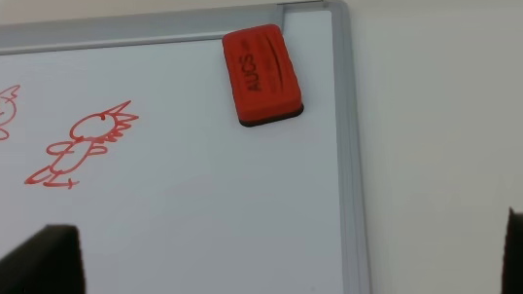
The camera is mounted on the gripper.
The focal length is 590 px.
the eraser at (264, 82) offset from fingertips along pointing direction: 37.7 centimeters
